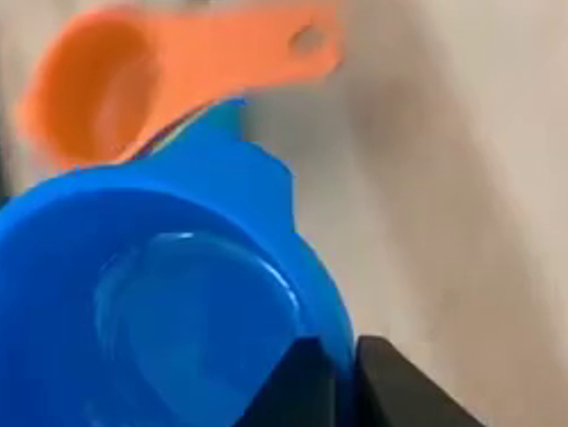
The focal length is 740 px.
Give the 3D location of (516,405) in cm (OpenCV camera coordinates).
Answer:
(8.3, 6.9, 26.5)

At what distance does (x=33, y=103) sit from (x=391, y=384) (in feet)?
0.880

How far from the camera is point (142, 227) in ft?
0.433

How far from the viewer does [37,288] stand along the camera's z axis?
129 mm

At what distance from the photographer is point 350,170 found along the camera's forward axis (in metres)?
0.312

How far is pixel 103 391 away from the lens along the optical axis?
0.135 m

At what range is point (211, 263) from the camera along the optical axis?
13.4 centimetres

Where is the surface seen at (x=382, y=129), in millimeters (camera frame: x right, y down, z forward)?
(40, -34, 309)

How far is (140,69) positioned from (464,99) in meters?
0.137

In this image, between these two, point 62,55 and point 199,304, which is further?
point 62,55

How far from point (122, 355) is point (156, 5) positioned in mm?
277

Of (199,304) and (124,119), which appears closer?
(199,304)

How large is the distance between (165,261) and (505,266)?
175 mm

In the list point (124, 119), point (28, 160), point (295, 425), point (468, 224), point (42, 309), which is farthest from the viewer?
point (28, 160)

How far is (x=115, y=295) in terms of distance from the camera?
0.451 feet

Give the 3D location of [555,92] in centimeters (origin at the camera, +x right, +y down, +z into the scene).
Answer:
(10.0, -4.4, 28.0)

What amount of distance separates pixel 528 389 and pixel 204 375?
0.169 m

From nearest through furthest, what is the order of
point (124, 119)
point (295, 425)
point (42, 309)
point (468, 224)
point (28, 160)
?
point (295, 425), point (42, 309), point (468, 224), point (124, 119), point (28, 160)

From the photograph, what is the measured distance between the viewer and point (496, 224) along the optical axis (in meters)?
0.281

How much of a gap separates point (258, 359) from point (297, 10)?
0.184m

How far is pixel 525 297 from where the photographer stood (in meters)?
0.271

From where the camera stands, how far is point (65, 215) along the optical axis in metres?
0.122

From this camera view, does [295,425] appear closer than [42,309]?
Yes
